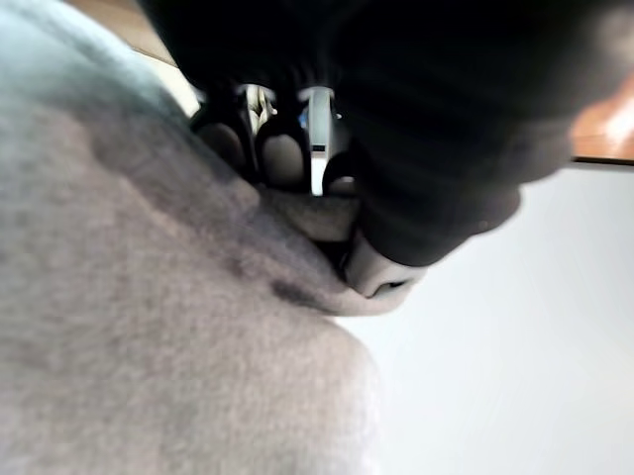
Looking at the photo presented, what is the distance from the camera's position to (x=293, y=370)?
0.284 feet

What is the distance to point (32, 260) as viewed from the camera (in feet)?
0.20

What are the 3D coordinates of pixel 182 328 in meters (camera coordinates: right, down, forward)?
(-0.036, 0.021, 0.076)

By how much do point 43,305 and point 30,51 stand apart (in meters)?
0.06

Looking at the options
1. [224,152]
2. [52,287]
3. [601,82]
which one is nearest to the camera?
[601,82]

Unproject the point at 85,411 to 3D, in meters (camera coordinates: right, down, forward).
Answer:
(-0.052, 0.036, 0.065)

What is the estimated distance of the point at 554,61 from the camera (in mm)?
44

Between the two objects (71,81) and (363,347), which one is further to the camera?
(363,347)

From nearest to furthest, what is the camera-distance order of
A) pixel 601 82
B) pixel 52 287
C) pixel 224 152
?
pixel 601 82 → pixel 52 287 → pixel 224 152

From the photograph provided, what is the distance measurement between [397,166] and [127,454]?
0.287ft

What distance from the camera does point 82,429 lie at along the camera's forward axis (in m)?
0.06

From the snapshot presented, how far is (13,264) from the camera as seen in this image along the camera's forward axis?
6.0cm

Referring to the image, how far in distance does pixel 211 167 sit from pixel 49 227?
0.04 m

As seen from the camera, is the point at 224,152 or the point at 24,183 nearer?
the point at 24,183

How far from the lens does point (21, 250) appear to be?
0.06 metres

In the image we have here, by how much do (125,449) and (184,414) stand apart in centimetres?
1.3

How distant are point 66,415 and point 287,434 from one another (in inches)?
2.00

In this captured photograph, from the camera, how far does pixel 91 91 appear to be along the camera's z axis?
71 millimetres

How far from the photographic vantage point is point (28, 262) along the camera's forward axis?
0.203 ft

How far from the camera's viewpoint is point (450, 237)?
0.07 m

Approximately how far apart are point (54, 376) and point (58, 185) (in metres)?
0.04

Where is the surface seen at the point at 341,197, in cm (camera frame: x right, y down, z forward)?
(0.4, -1.4, 8.8)
